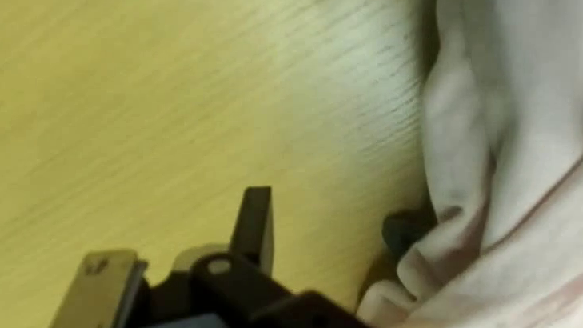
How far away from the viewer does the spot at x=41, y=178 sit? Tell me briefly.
About 12.7 in from the camera.

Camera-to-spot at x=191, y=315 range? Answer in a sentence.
I'd say 4.2 in.

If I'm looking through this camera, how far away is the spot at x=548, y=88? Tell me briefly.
Close to 7.7 in.

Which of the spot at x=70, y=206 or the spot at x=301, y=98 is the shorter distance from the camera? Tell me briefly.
The spot at x=301, y=98, by the look of it.

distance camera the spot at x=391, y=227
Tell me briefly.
Around 12.0 in.

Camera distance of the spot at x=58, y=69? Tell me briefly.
Around 11.3 in.

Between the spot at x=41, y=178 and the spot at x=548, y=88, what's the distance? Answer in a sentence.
That's roughly 10.1 in.

